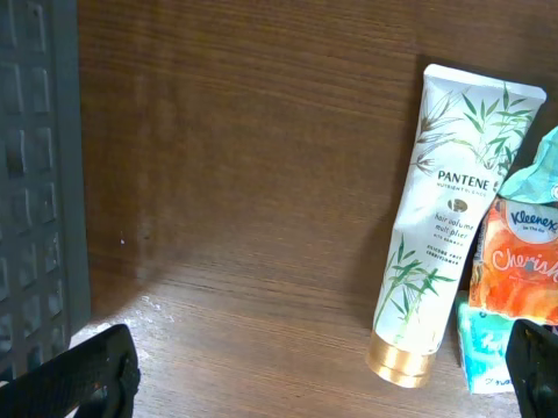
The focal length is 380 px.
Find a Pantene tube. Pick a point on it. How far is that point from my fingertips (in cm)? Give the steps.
Where the fingertips would meet: at (320, 343), depth ≈ 9.5 cm
Pantene tube: at (479, 109), depth ≈ 23.4 cm
Forward = object depth - fingertip depth = 23.4 - 9.5 = 13.9 cm
Right of the fingertips ≈ 9.8 cm
Down from the fingertips ≈ -9.6 cm
Total distance = √(forward² + right² + down²) = √(13.9² + 9.8² + (-9.6)²) = 19.5 cm
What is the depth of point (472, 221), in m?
0.233
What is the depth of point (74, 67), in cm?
27.6
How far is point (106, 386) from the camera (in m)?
0.083
